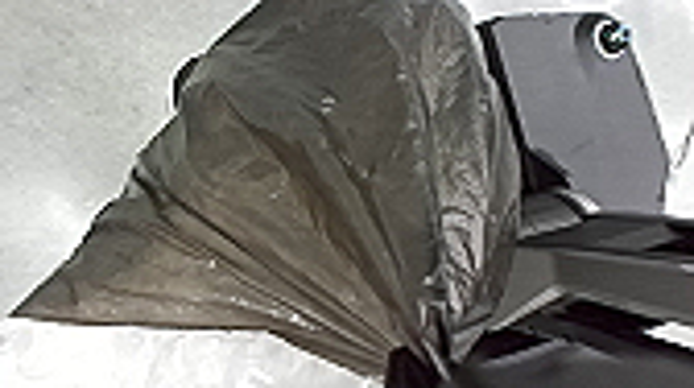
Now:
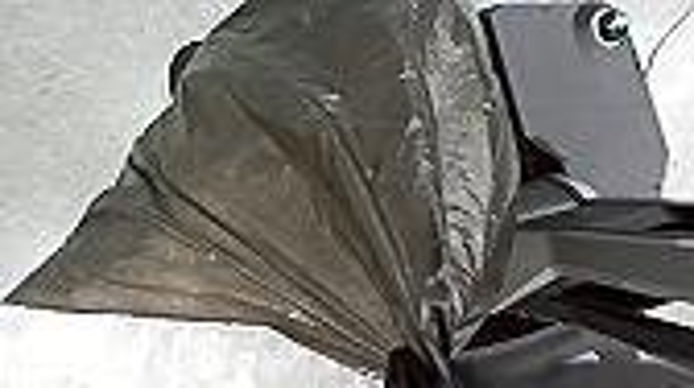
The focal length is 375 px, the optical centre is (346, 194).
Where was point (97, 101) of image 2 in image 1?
[132, 31]
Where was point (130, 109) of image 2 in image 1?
[161, 48]
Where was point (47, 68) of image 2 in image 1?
out of view
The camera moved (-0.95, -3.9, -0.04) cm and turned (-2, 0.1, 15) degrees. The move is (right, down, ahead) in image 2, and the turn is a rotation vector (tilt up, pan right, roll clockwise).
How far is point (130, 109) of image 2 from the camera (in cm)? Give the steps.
Match in image 1: (161, 48)
Lens distortion: small
With the camera's turn undone = (161, 48) rotated by (2, -0.1, -15) degrees = (124, 87)
Parallax in y = 87 - 109 = -22 px
Pixels from centre = 87 - 194 = -107 px
Depth = (focal length * move down - pixels from centre * move ahead) / parallax = (375 * (-3.9) - (-107) * (-0.04)) / (-22) = (-1462.5 - 4.28) / (-22) = -1466.78 / (-22) = 66.7 cm
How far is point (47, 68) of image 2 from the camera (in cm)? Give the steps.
Match in image 1: out of view, so can't triangulate
Depth by eye ≈ 63.2 cm
